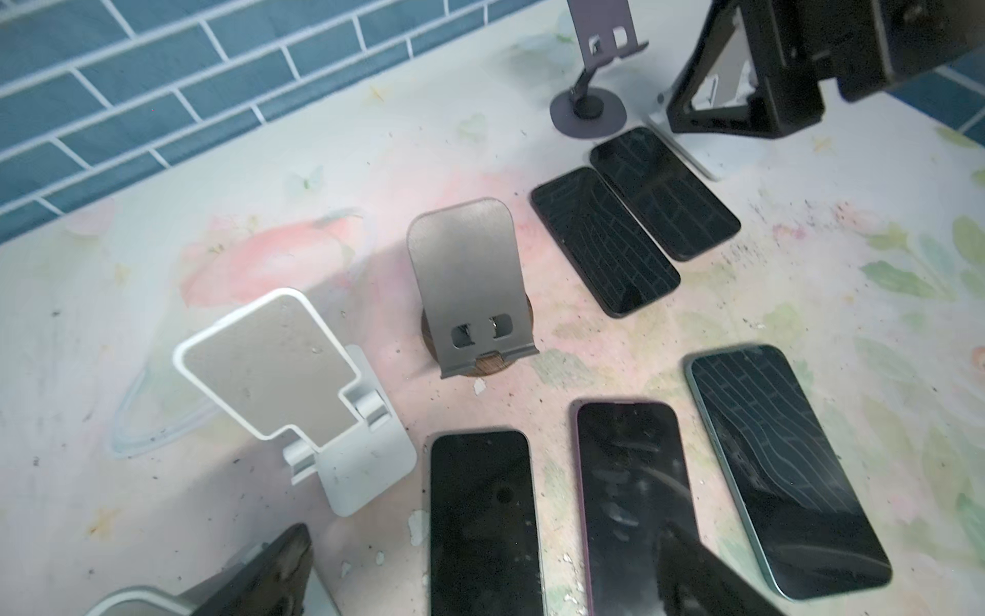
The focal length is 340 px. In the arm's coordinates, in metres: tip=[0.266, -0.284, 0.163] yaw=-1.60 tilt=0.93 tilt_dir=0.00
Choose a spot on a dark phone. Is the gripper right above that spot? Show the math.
Dark phone: at (484, 516)
Where the gripper would land: (488, 518)
Offset right in the picture ≈ -0.003 m
Offset up in the picture ≈ 0.001 m
Picture right, in the arm's axes = (cos(yaw), sin(yaw)) = (cos(-1.60), sin(-1.60)) = (-0.029, -1.000)
Picture up, in the arm's axes = (-sin(yaw), cos(yaw)) = (1.000, -0.029)
Move = offset right × picture right + offset up × picture up = -0.003 × (-0.029, -1.000) + 0.001 × (1.000, -0.029) = (0.001, 0.003) m
New position = tip + move = (0.266, -0.284) + (0.001, 0.003) = (0.267, -0.281) m
Length of the move = √(0.001² + 0.003²) = 0.003 m
Lined up (within 0.02 m)? 0.003 < 0.02, so yes
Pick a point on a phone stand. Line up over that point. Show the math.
Phone stand: at (268, 362)
Where the gripper would land: (488, 518)
Offset right in the picture ≈ -0.111 m
Offset up in the picture ≈ 0.067 m
Picture right, in the arm's axes = (cos(yaw), sin(yaw)) = (cos(-1.60), sin(-1.60)) = (-0.029, -1.000)
Picture up, in the arm's axes = (-sin(yaw), cos(yaw)) = (1.000, -0.029)
Move = offset right × picture right + offset up × picture up = -0.111 × (-0.029, -1.000) + 0.067 × (1.000, -0.029) = (0.070, 0.109) m
New position = tip + move = (0.266, -0.284) + (0.070, 0.109) = (0.336, -0.175) m
Length of the move = √(0.070² + 0.109²) = 0.130 m
Lined up to begin with (within 0.02 m)? 0.130 ≥ 0.02, so no
